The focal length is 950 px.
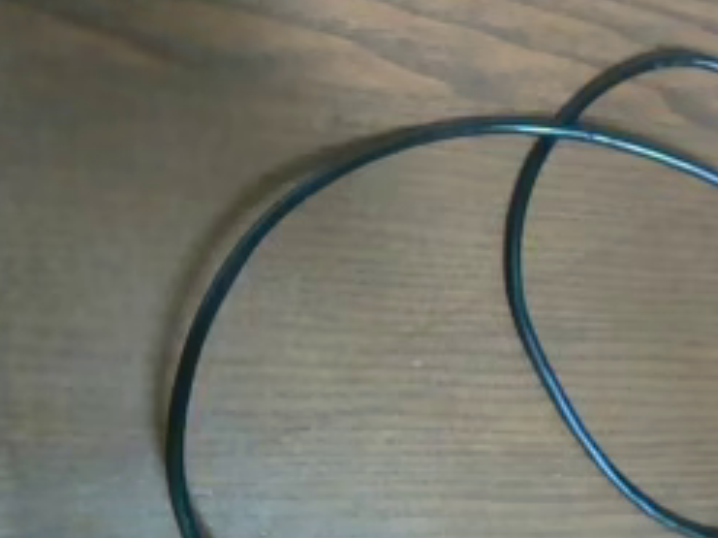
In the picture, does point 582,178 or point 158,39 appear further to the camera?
point 582,178

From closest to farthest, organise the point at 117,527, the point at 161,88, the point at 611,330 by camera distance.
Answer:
the point at 117,527 < the point at 161,88 < the point at 611,330

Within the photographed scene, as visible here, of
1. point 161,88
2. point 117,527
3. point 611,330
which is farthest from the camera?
point 611,330

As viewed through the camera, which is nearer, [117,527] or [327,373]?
[117,527]

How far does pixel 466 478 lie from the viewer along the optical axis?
280mm

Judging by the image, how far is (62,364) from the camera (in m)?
0.25

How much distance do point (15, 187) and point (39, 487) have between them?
0.08 meters

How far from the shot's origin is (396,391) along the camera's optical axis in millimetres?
277

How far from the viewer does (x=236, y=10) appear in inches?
11.08

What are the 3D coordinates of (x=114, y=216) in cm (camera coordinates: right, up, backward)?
(-6.4, 1.3, -26.1)

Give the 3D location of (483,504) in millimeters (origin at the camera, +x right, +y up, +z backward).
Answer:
(38, -71, -280)

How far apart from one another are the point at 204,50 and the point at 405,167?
0.07 meters

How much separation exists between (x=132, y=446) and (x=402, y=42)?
0.472 feet

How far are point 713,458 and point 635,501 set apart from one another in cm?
3.6

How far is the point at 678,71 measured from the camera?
0.33 meters

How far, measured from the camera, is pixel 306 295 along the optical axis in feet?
0.90

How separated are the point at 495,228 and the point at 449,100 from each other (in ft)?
0.14

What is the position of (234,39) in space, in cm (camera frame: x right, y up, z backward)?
(-3.4, 6.5, -28.0)

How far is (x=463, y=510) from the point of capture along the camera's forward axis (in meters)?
0.28

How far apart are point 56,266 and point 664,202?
19.4 cm

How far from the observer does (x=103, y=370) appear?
0.25m

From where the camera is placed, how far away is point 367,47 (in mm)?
292

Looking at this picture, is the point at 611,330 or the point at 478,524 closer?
the point at 478,524
